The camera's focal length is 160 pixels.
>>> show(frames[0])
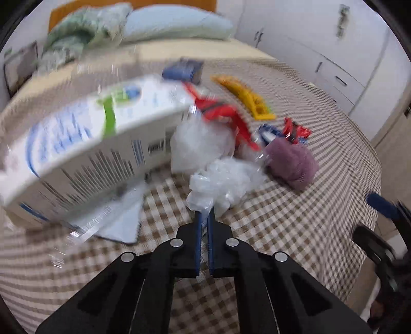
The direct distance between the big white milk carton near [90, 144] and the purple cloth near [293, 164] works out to 22 centimeters.
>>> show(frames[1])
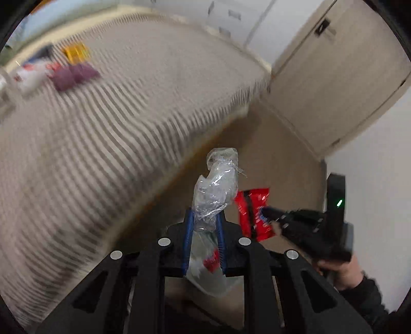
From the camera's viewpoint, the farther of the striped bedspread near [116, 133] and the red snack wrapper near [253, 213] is the red snack wrapper.
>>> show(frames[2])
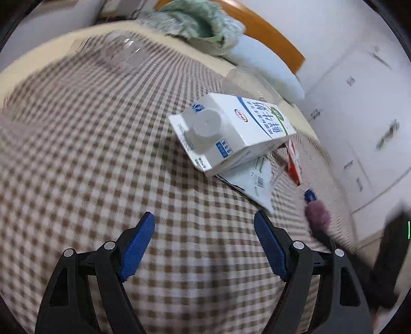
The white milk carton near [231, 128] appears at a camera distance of 12 centimeters.
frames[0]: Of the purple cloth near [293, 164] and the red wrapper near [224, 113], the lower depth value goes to the red wrapper.
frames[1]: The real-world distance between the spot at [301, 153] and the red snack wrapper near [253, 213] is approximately 119 centimeters.
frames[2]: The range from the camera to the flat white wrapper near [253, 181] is 20 centimeters.
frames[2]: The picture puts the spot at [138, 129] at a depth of 15 centimeters.
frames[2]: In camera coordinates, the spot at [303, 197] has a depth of 30 centimeters.
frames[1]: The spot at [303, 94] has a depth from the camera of 99 centimeters.
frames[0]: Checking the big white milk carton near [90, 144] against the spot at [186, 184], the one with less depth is the big white milk carton near [90, 144].
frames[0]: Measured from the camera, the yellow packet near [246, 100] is 31 centimeters away.
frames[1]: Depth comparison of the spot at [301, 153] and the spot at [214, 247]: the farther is the spot at [301, 153].
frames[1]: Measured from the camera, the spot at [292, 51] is 80 centimeters away.
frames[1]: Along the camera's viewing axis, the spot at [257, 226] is 25 centimeters out.
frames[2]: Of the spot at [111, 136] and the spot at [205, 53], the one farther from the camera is the spot at [205, 53].
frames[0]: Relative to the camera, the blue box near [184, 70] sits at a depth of 26 centimeters.
